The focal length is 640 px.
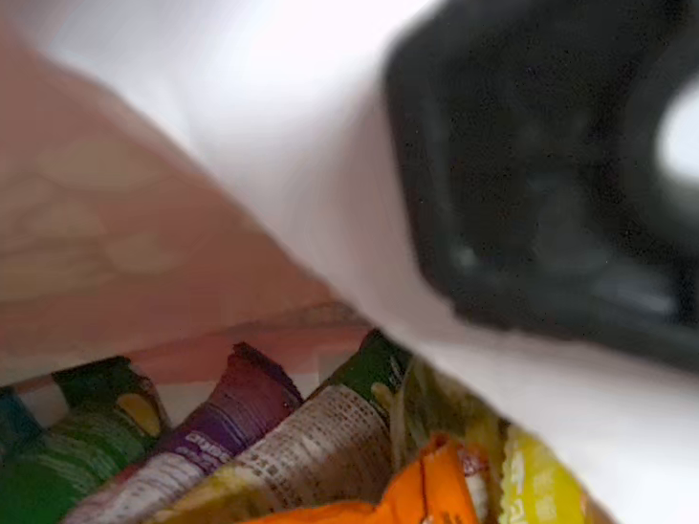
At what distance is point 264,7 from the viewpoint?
44 mm

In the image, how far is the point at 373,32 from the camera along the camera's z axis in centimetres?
4.3

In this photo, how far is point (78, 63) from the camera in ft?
0.154

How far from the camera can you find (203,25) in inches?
1.77

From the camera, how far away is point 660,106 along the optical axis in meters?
0.038
